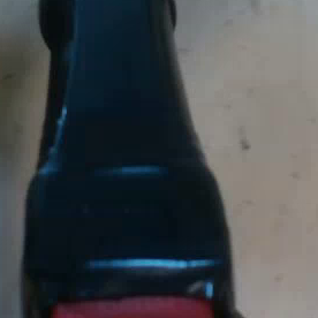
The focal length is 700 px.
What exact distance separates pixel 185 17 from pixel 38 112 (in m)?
0.081

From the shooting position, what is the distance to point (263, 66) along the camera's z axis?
310 mm

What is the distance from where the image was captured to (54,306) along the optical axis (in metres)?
0.081

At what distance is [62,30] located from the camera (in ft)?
0.394

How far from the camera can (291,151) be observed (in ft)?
0.961

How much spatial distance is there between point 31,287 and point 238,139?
0.710 ft

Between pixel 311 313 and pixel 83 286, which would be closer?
pixel 83 286

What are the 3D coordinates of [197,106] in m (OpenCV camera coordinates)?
(0.016, -0.022, 0.297)

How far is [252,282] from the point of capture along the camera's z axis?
0.264 m

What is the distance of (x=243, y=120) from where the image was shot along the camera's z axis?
0.297m

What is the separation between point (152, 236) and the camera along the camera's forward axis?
0.282 feet

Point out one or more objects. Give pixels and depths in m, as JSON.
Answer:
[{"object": "wooden table", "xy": [316, 135], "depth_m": 0.298}]

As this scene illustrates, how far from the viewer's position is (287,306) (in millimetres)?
262

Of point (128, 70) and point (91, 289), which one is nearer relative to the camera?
point (91, 289)

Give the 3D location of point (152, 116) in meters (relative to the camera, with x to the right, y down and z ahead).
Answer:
(-0.001, -0.006, 0.100)

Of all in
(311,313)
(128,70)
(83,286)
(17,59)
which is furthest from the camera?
(17,59)

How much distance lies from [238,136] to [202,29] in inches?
2.16
